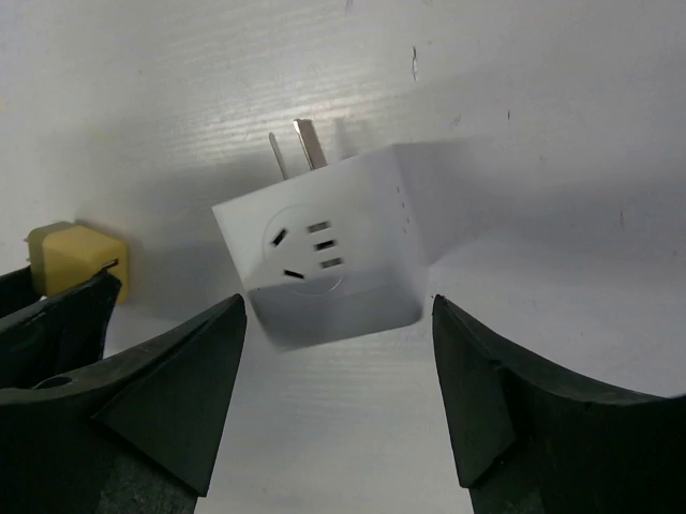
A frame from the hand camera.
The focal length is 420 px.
1. With view-space z negative in front of the camera, would the yellow plug near (68, 252) or the white cube socket adapter near (327, 252) have a z of greater magnitude? Answer the white cube socket adapter near (327, 252) or the yellow plug near (68, 252).
the yellow plug
2. Taking x as the pixel column, increasing rightward, which object would argmax over x return: the white cube socket adapter near (327, 252) or the yellow plug near (68, 252)?
the white cube socket adapter
3. Is the yellow plug near (68, 252) more or less of a hazard to an arm working on the right side of the view than to one on the left?
less
